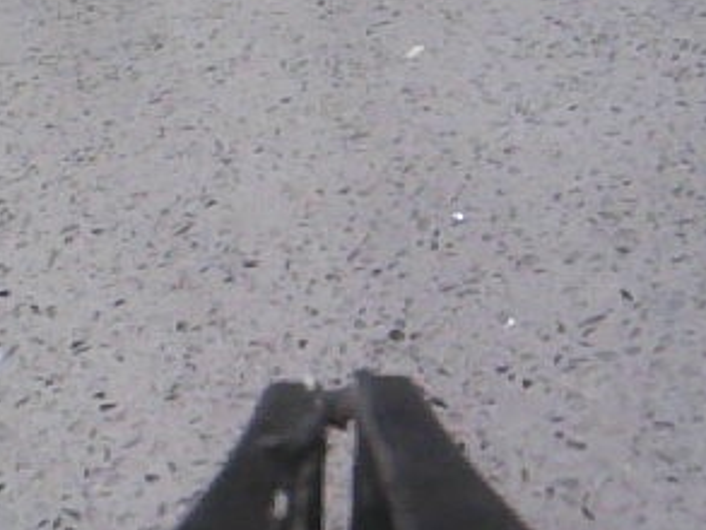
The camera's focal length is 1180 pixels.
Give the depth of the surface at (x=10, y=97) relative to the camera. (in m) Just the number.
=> 0.280
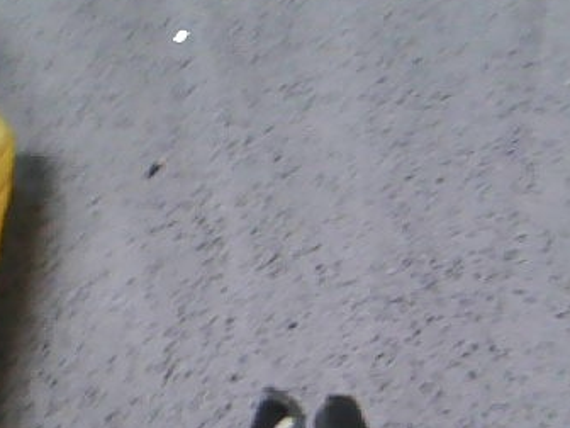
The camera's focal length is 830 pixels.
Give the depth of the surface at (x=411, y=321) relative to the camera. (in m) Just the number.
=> 0.266
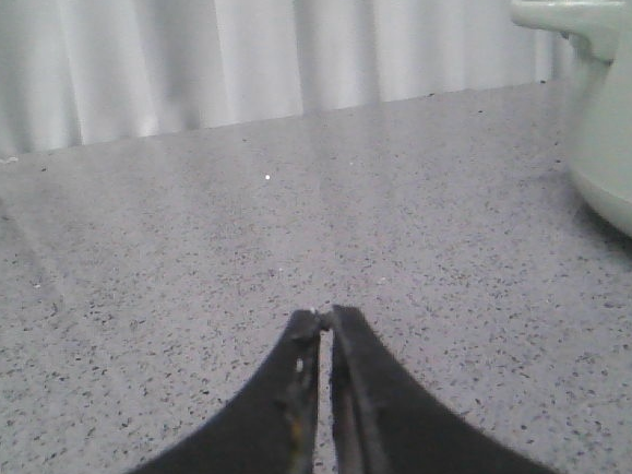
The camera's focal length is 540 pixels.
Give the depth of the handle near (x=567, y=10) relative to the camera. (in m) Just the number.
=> 0.235
